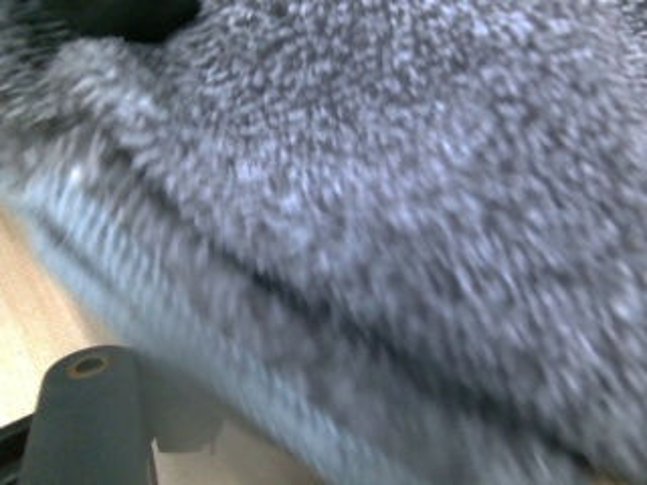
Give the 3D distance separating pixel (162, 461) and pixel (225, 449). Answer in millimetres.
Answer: 12 mm
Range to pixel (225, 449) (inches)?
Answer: 3.4 in
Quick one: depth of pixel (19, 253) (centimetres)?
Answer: 12.4 cm
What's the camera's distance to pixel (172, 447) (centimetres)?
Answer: 8.3 cm
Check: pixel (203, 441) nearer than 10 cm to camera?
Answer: yep
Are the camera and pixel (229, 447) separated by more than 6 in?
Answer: nope
